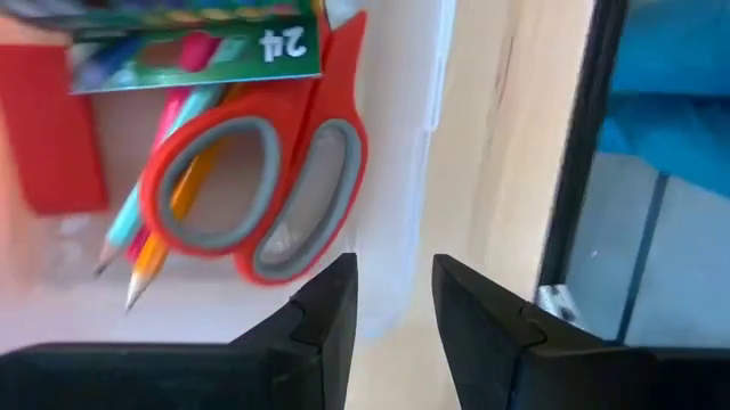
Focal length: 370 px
(1) As a diptych made by cutting this image in two, which panel shows the red eraser at (46, 136), right or left?
Solution: left
(2) To move the red eraser at (46, 136) off the picture by the shortest route, should it be slid right or left?
Solution: left
(3) Which of the crayon pack at (195, 51) or the red eraser at (46, 136) would a wiper moving downward from the image's top border reach sooner?
Solution: the crayon pack
